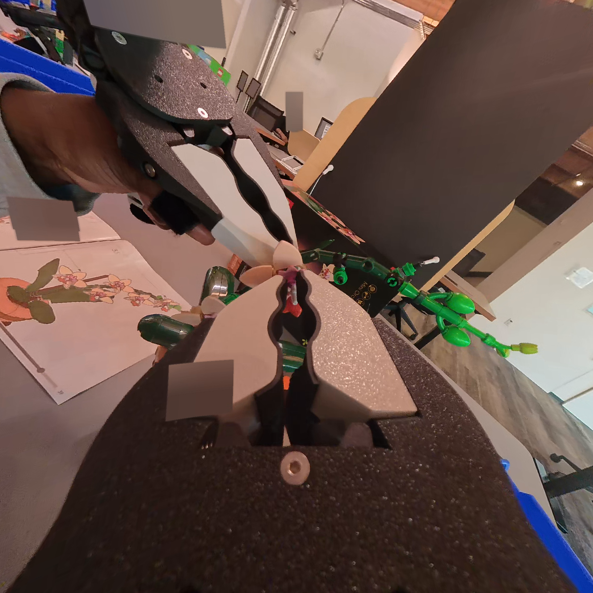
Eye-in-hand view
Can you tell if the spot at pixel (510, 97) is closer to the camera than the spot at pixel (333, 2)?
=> Yes.
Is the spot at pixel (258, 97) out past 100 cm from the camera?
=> Yes.
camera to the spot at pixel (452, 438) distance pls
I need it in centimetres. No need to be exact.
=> 6 cm.
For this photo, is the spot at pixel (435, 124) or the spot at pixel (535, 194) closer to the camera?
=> The spot at pixel (435, 124).
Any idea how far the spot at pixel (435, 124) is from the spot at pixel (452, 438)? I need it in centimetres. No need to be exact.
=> 51 cm.
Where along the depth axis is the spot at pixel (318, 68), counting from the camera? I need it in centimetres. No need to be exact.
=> 459 cm.
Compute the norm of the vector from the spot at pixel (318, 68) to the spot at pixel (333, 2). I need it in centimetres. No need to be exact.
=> 90 cm.
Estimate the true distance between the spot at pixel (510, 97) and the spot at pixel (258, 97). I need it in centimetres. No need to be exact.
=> 352 cm.
